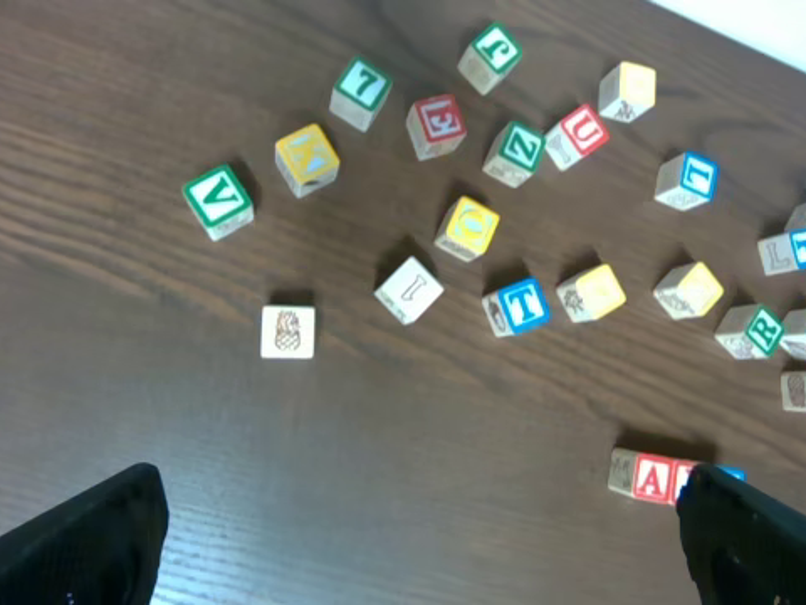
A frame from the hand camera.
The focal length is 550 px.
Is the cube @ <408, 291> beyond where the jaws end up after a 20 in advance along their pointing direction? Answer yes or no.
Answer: no
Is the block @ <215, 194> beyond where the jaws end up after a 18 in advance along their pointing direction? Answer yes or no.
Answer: no
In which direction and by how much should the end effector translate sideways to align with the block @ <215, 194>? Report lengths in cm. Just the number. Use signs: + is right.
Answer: -12.0
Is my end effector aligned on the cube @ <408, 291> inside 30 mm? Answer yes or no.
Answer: no
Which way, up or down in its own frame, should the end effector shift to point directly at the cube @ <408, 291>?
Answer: down
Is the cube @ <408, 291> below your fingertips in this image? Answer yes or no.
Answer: no
